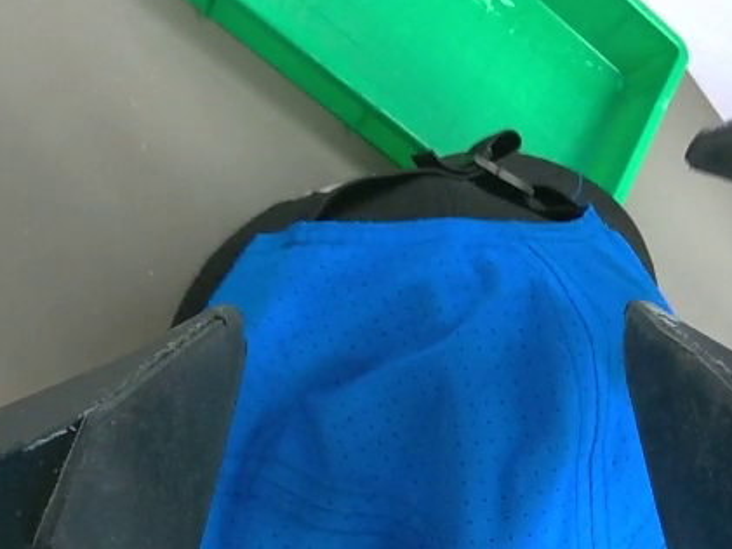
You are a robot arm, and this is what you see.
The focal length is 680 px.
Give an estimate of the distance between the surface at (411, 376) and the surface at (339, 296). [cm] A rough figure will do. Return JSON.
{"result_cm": 3}
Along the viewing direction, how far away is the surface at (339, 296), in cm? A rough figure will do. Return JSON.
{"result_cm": 18}
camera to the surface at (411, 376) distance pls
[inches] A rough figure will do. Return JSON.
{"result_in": 7}
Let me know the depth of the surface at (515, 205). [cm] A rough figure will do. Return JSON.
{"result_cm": 22}
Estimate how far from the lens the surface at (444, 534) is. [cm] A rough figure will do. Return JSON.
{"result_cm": 16}
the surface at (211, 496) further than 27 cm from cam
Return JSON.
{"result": false}
